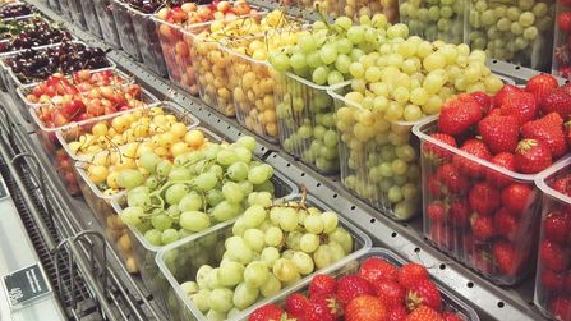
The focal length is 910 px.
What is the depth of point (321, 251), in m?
0.76
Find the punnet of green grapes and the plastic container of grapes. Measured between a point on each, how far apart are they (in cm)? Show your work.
Punnet of green grapes: pixel (267, 255), depth ≈ 73.5 cm
Plastic container of grapes: pixel (153, 251), depth ≈ 79.7 cm
Offset in the image plane ≈ 10.3 cm
Depth offset = 79.7 − 73.5 = 6.2 cm
Total distance = √(offset in the image plane² + depth offset²) = √(10.3² + 6.2²) = 12.0 cm
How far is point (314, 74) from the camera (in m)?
0.85
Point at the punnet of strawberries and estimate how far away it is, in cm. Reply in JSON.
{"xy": [496, 169], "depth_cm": 66.2}
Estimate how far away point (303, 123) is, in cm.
90.1
